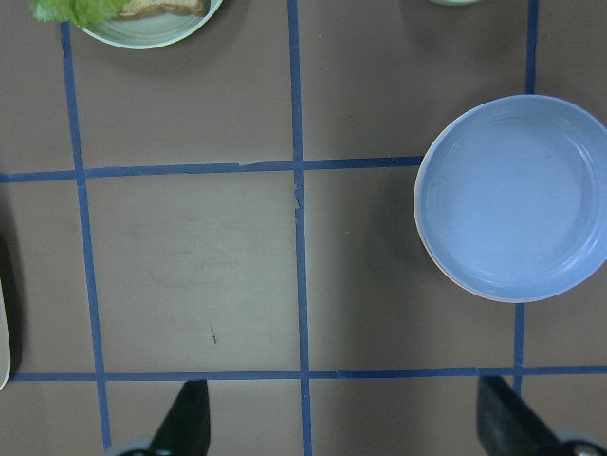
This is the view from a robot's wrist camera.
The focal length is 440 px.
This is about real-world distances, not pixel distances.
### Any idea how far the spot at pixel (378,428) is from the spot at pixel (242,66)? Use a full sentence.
The distance separating the spot at pixel (378,428) and the spot at pixel (242,66) is roughly 43.4 centimetres.

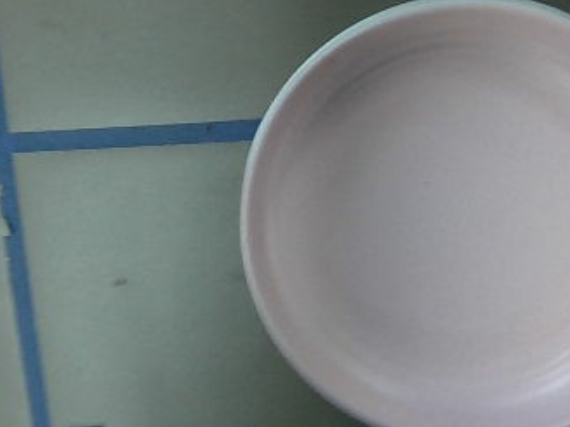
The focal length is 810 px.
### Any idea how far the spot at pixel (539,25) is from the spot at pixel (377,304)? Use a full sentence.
The distance separating the spot at pixel (539,25) and the spot at pixel (377,304) is roughly 15.2 centimetres.

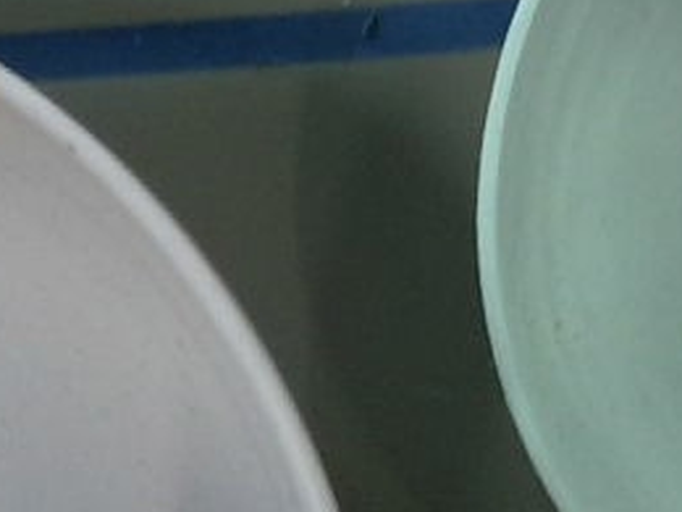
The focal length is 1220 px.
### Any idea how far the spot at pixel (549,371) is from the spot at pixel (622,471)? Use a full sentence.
The distance separating the spot at pixel (549,371) and the spot at pixel (622,471) is roughly 2.4 centimetres.

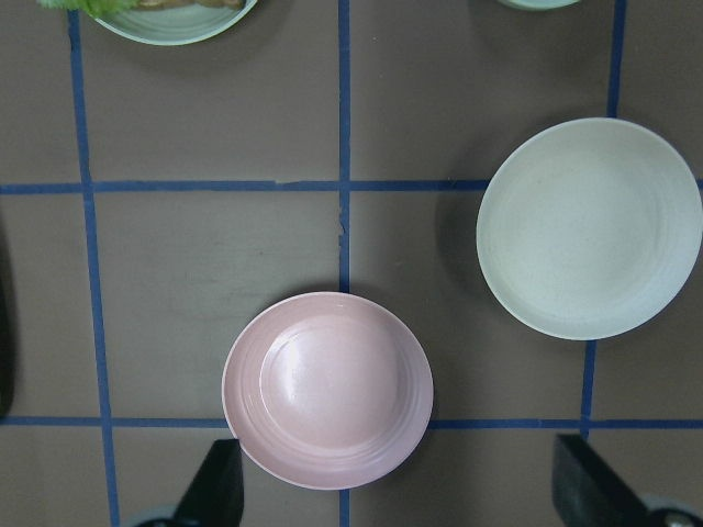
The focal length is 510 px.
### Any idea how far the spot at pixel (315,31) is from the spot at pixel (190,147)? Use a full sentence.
The distance separating the spot at pixel (315,31) and the spot at pixel (190,147) is roughly 15.5 centimetres.

